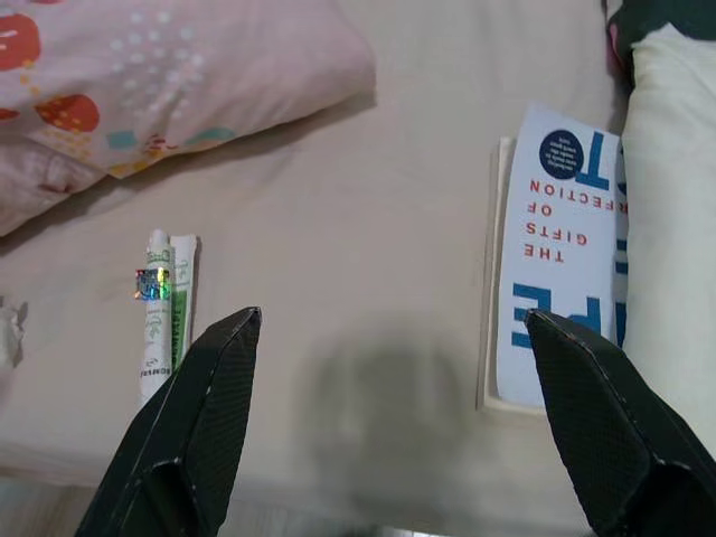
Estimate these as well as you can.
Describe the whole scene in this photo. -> A pale fabric surface, like a bed, is seen from above with two black gripper fingers reaching in from the bottom. Two slim white tube-like items, one with green on it, lie on the left, and a white book with blue and red lettering lies on the right. A pink patterned pillow is at the upper left, and a pale cushion-like item runs along the right edge.
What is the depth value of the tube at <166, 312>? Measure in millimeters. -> 317 mm.
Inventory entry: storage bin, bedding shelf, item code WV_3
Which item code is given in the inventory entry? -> The item code given is WV_3.
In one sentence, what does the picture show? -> It shows an open black gripper above a pale fabric surface with a book, slim tube-like items and a pink patterned pillow.
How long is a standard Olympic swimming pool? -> A standard Olympic swimming pool is 50 metres long.
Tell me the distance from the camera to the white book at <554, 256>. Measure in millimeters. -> 292 mm.
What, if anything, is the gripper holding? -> Nothing; it's empty.
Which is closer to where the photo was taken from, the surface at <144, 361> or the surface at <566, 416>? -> The surface at <566, 416>.
